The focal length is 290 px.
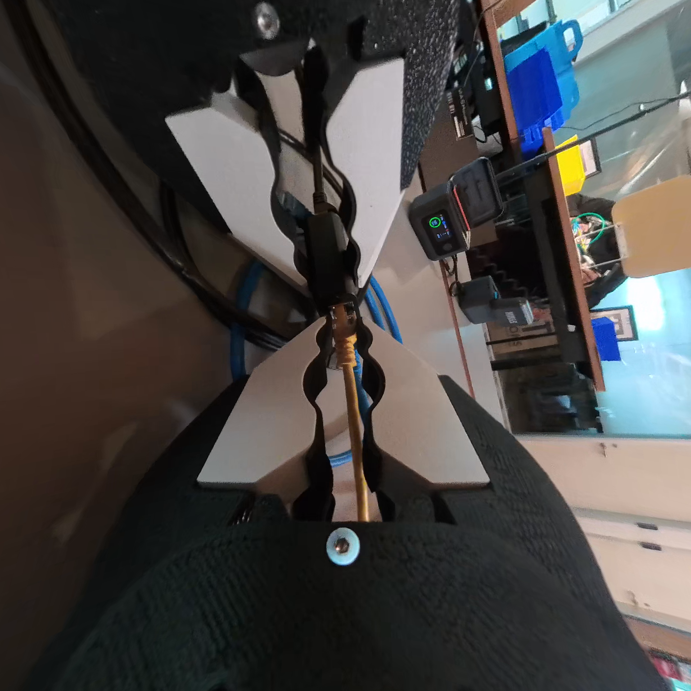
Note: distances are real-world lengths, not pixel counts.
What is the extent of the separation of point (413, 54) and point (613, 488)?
15.393 ft

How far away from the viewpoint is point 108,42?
0.212 feet

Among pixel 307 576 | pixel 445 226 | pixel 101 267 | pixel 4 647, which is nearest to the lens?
pixel 307 576

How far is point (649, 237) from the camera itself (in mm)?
1160

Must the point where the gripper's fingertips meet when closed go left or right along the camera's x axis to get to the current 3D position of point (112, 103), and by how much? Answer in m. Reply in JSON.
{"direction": "left", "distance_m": 0.059}

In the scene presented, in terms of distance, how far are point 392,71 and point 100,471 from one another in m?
0.149

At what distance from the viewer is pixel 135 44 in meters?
0.065

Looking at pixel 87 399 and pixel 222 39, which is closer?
pixel 222 39

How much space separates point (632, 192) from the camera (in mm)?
2743

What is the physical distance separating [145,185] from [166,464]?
0.113m

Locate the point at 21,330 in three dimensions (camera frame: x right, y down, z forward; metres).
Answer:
(-0.095, -0.004, 0.085)

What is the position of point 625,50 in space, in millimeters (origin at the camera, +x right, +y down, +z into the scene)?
(2442, -2574, 2527)

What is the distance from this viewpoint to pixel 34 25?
94 millimetres

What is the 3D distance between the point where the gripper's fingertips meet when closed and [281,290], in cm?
4.3

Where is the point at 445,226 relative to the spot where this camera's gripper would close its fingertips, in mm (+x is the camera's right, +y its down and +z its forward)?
(116, -125, 184)

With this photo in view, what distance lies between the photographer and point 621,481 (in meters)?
3.214

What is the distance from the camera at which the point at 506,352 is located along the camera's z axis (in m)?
3.697

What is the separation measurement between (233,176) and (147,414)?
8.9cm

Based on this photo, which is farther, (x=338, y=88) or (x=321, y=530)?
(x=338, y=88)

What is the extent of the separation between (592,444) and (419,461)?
4.381 metres

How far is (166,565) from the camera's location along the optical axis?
48mm

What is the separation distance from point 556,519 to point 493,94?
1900mm

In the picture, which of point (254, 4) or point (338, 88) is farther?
point (338, 88)

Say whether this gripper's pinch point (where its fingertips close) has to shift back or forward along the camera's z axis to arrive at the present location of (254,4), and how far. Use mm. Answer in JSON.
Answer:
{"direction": "back", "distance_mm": 91}

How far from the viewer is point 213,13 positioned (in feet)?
0.204

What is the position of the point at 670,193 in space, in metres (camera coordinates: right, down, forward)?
(1.231, -0.576, 1.099)

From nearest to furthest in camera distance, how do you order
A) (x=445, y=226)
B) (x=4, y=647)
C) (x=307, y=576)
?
(x=307, y=576) → (x=4, y=647) → (x=445, y=226)
